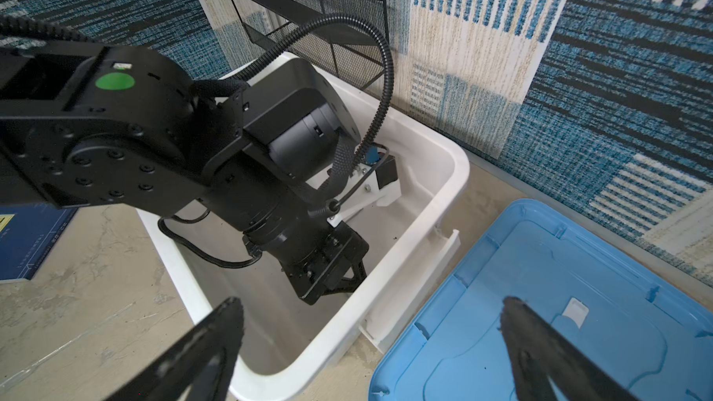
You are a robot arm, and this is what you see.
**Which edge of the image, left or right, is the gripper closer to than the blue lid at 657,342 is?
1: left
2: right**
1

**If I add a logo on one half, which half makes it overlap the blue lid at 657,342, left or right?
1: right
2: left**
1

